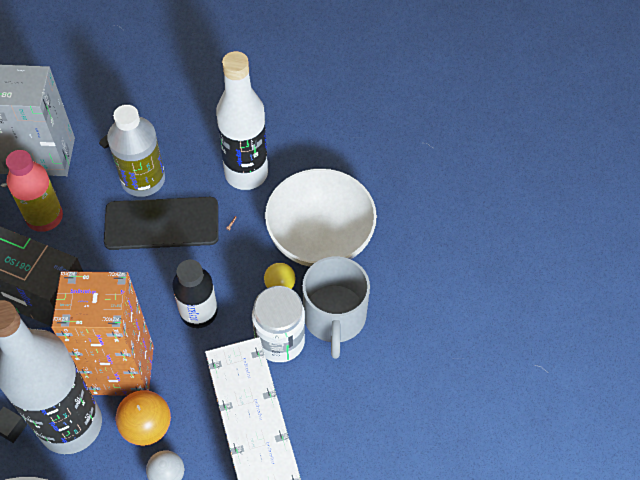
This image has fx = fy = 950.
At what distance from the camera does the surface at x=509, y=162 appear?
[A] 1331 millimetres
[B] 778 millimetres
A
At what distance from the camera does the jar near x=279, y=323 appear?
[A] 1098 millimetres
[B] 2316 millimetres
A
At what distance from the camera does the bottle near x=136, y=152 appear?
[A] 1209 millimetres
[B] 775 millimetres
A
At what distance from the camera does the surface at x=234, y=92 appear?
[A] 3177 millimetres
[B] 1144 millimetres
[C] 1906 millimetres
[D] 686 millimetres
B
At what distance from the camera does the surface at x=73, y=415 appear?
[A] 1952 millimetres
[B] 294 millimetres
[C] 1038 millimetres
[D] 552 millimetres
C
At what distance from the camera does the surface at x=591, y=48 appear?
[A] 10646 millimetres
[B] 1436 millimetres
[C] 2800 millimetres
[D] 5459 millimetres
B
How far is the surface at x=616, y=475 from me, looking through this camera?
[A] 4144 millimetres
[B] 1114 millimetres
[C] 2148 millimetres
B
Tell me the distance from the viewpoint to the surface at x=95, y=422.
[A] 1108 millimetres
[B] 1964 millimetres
A
